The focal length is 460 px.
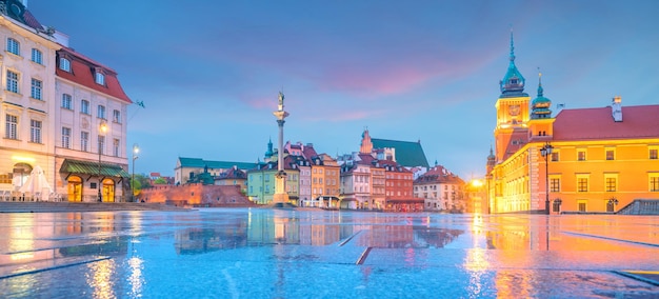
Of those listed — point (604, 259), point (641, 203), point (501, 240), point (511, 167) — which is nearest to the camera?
point (604, 259)

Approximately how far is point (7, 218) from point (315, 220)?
1071 centimetres

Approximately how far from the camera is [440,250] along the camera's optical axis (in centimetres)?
559

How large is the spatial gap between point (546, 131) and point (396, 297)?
2380 inches

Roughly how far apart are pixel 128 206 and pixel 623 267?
38.7 metres

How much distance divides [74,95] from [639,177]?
61.2m

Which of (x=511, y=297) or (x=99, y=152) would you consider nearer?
(x=511, y=297)

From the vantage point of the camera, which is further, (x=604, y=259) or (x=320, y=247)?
(x=320, y=247)

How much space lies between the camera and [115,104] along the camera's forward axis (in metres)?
49.1

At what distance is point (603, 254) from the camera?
5.17 m

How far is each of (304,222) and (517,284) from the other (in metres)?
11.3

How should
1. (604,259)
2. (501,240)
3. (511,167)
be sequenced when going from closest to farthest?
(604,259)
(501,240)
(511,167)

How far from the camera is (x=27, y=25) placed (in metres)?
37.9

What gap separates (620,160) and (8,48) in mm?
62486

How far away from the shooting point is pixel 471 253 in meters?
5.21

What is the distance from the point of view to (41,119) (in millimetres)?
39031

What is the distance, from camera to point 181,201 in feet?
261

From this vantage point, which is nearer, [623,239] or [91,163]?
[623,239]

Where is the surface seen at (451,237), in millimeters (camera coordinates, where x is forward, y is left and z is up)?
(7891, -2093, -1513)

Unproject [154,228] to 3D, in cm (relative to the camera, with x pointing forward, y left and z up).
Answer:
(947, 362, -164)

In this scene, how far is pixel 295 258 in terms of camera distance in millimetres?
4703

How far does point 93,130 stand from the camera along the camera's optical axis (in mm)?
45344

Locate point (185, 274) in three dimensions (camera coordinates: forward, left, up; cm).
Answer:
(369, 116, -100)
